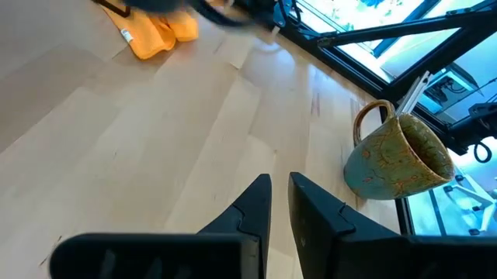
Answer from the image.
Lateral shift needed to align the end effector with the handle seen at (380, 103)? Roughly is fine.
My estimate is 7in right.

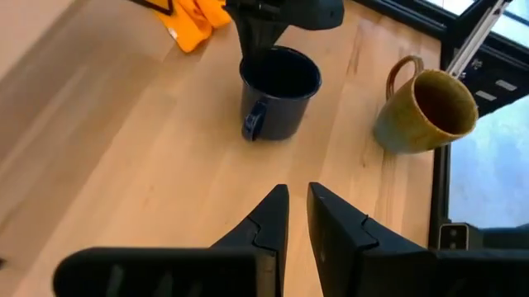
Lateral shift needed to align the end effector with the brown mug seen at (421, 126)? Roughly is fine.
My estimate is 7in right.

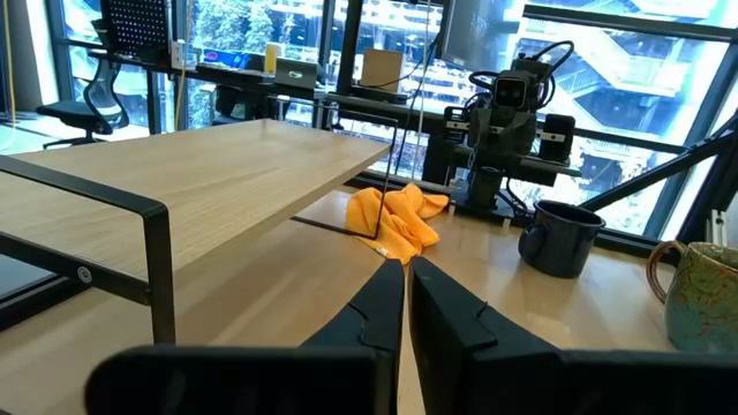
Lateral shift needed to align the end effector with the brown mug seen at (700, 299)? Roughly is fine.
My estimate is 13in right.

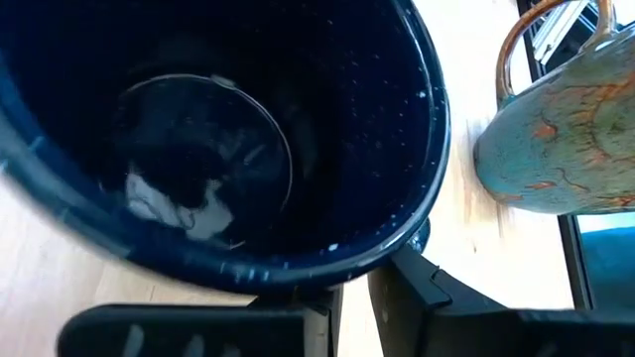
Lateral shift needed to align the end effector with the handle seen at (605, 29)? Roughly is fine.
My estimate is 6in right.

